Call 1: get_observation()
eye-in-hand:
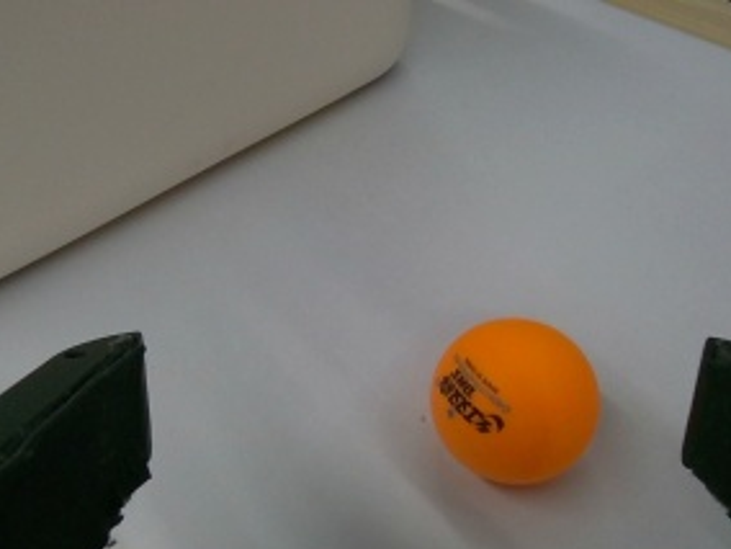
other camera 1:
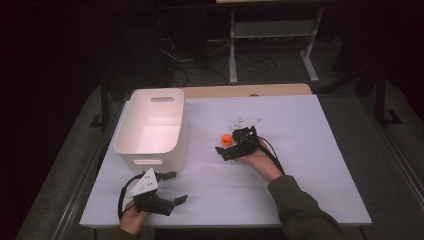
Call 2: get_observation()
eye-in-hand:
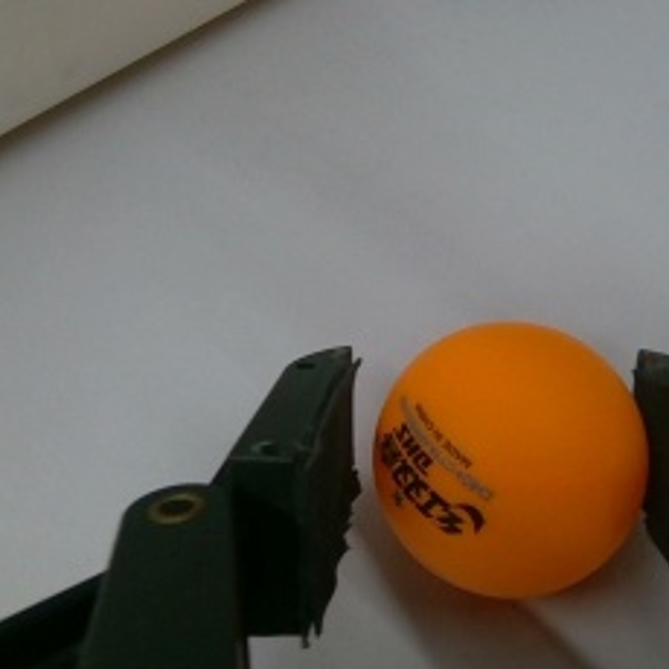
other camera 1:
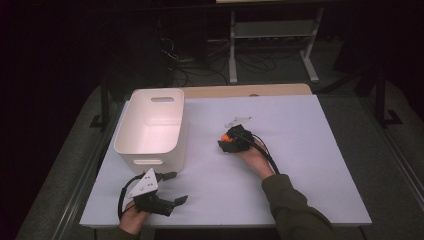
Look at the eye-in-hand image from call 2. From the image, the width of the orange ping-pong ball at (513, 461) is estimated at 3.3 centimetres.
